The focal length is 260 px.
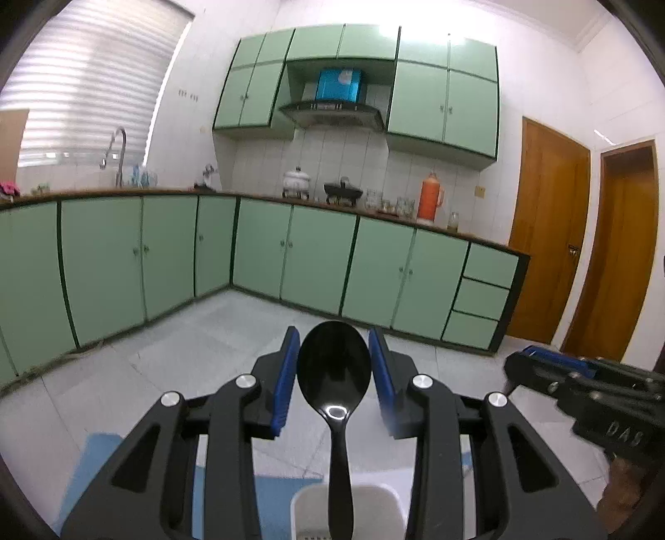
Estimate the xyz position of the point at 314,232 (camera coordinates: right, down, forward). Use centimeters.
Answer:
(-12.9, -26.6, 169.1)

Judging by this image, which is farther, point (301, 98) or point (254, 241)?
point (301, 98)

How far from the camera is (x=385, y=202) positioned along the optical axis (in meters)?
1.71

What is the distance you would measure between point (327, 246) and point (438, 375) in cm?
107.1

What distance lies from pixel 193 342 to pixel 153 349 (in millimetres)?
231

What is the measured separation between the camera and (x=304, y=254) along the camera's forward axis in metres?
1.75

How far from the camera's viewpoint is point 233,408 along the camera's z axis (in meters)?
0.06

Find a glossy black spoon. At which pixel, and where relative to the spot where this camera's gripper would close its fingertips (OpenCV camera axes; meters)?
(335, 382), offset (0.001, 0.012, -0.030)

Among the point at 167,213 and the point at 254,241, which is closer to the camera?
the point at 167,213

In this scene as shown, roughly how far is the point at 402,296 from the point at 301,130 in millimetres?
1729

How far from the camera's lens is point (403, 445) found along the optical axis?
794mm

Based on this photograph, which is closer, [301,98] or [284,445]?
[284,445]

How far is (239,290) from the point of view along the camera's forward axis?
201.2cm

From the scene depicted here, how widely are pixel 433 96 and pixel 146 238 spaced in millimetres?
1966

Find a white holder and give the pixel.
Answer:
[306, 505]

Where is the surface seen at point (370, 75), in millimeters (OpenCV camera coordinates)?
(300, -1644, 1655)

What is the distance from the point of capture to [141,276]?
108.5 centimetres

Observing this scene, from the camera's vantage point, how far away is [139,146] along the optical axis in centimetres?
123.6

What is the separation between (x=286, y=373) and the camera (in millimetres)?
84
